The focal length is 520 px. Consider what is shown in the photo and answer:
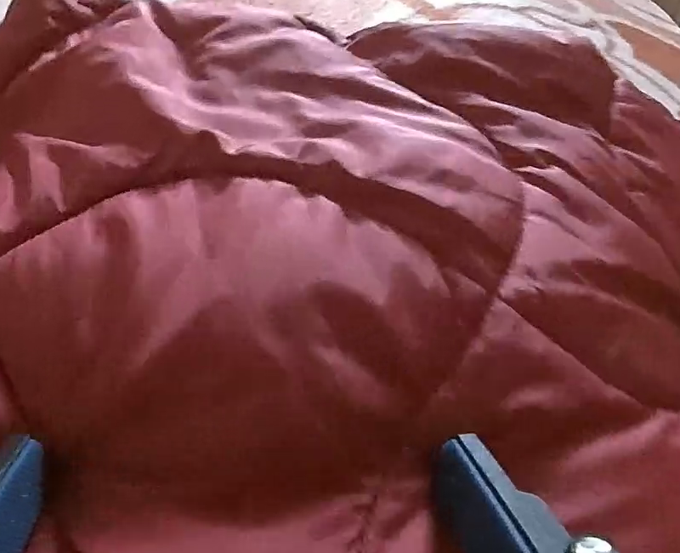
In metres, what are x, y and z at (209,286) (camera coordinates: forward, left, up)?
(0.104, 0.026, -0.002)

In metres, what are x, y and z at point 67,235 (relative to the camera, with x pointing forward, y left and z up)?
(0.107, 0.061, 0.010)

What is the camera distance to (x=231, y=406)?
0.328 feet

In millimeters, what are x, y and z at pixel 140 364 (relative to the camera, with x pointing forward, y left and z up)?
(97, 39, -17)

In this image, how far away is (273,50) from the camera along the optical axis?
0.179m

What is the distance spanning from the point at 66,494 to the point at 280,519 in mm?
47

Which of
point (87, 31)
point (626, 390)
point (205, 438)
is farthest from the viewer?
point (87, 31)

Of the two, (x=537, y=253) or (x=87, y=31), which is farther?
(x=87, y=31)

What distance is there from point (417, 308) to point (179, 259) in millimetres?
53

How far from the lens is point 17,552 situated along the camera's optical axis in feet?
0.253

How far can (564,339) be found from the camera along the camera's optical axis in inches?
4.88

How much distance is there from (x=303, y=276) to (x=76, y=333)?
0.163 ft

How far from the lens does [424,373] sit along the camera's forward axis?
0.371 ft

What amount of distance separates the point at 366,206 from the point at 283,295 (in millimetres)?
38

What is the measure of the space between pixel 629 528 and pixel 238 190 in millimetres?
128

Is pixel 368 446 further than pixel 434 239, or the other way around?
pixel 434 239

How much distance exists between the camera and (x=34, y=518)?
87 mm

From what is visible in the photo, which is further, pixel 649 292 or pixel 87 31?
pixel 87 31

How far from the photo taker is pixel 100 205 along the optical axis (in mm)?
115

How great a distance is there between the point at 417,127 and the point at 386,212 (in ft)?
0.139

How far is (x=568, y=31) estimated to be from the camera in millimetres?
562

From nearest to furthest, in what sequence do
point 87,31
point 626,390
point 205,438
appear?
1. point 205,438
2. point 626,390
3. point 87,31

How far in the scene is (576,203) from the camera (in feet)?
0.509
